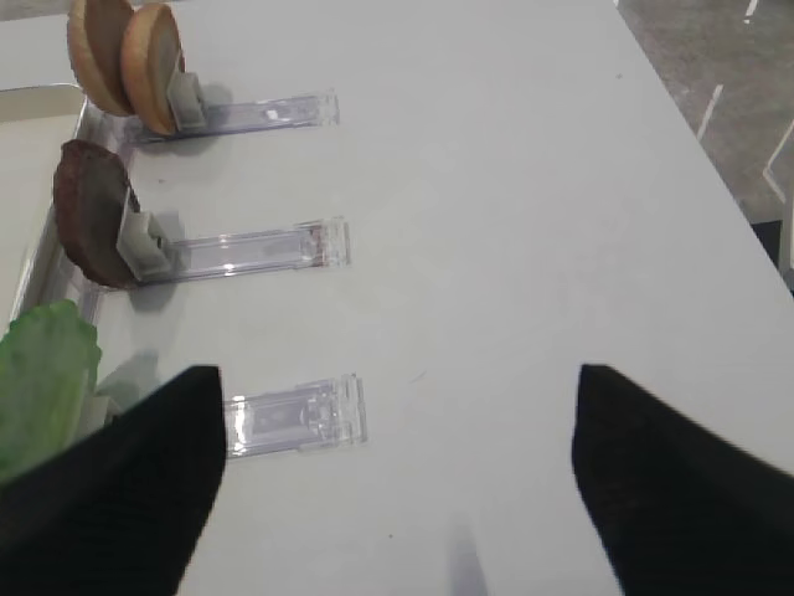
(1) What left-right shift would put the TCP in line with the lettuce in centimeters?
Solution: 16.6 left
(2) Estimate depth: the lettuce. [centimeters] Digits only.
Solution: 29.3
